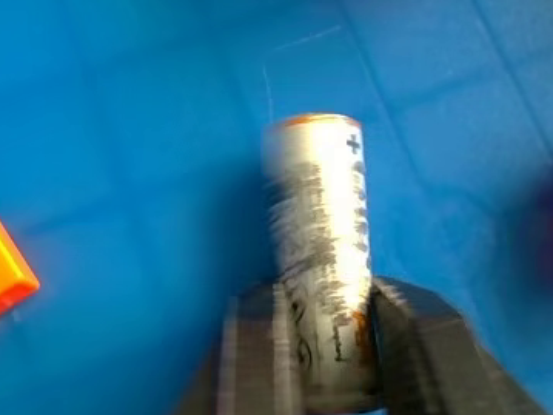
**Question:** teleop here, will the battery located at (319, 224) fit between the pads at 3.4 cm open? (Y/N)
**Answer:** Y

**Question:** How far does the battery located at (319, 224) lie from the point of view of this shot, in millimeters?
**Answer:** I'd say 95 mm.

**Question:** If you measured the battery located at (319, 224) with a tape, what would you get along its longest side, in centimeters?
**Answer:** I'd guess 4.6 cm.

